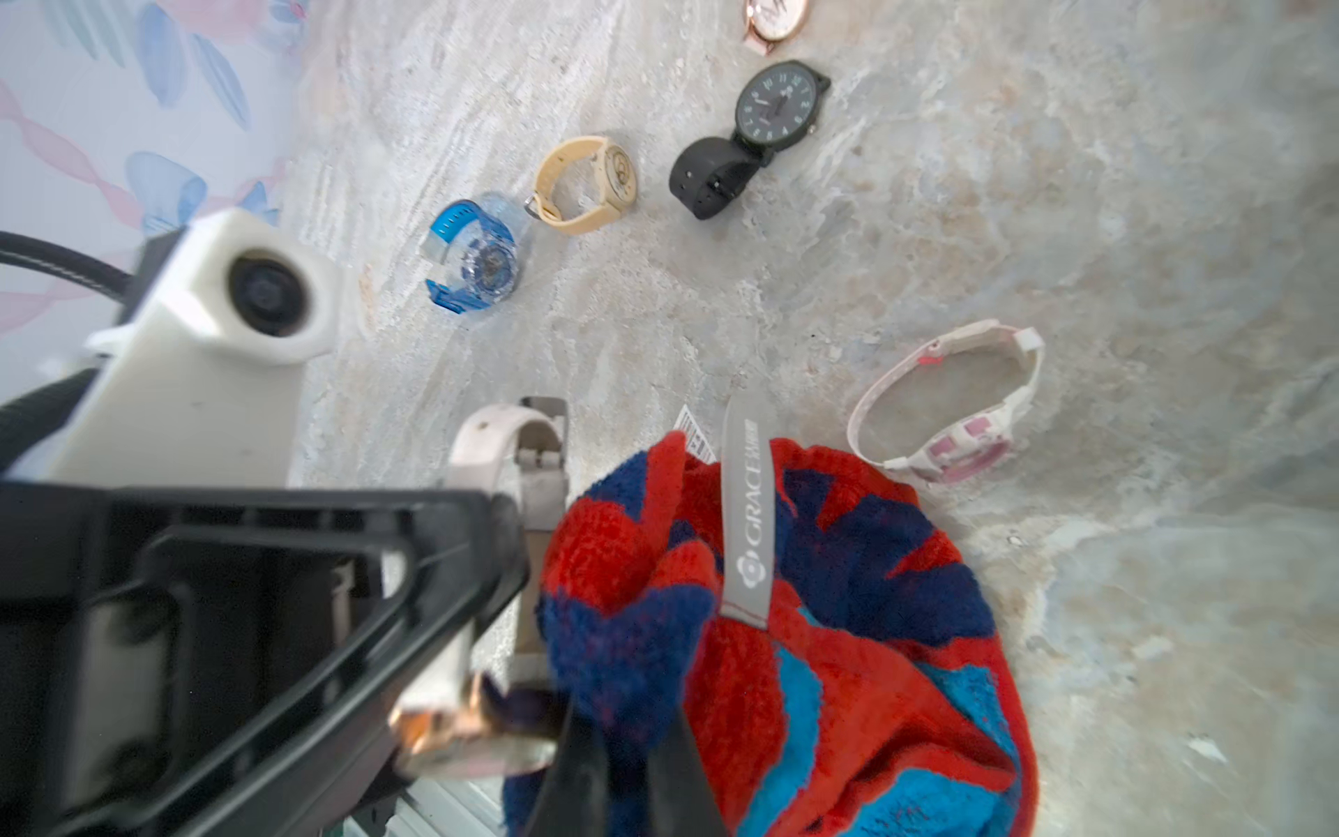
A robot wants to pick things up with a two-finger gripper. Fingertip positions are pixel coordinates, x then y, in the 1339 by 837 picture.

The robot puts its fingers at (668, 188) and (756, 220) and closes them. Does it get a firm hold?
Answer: Yes

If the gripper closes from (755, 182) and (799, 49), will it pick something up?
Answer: No

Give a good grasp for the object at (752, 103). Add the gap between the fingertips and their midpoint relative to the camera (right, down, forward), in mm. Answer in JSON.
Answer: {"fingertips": [[702, 107], [767, 223]], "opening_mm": 76, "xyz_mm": [48, -122, 240]}

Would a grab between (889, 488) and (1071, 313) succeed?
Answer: No

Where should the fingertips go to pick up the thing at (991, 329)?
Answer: [[958, 504], [999, 306]]

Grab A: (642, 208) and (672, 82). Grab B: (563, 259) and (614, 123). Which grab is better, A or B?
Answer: B

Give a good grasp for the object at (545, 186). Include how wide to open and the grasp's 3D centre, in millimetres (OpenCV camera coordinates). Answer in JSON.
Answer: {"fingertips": [[568, 253], [598, 128]], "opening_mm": 72, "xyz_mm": [-35, -130, 290]}

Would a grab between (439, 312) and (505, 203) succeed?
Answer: Yes

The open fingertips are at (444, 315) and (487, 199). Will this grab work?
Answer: Yes

